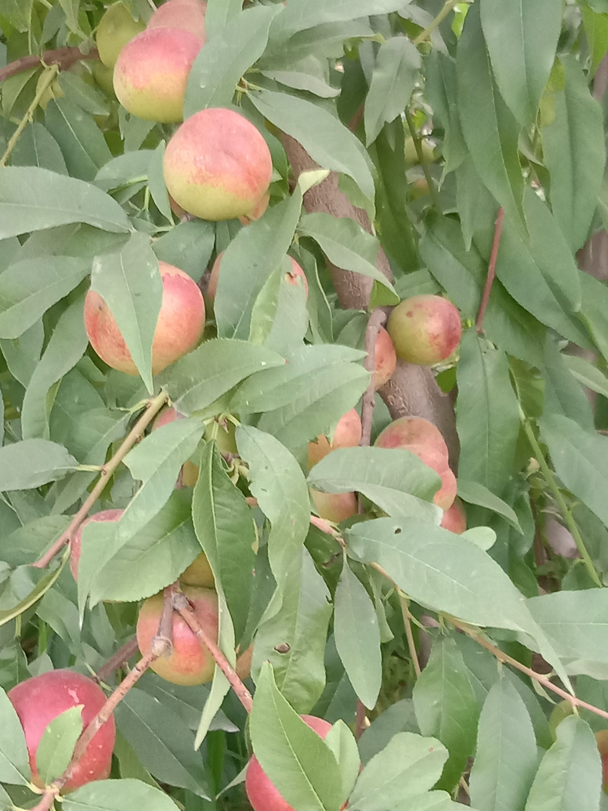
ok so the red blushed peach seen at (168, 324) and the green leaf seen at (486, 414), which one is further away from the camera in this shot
The green leaf is further away.
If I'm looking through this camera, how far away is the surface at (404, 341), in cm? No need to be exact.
Somewhere near 73 cm.
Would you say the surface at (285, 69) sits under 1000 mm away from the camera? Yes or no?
Yes.
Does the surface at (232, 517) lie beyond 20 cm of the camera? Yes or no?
Yes.
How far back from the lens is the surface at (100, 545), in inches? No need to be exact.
Somewhere near 18 in.
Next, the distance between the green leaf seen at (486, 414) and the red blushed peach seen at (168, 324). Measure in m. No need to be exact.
Just about 0.32 m.
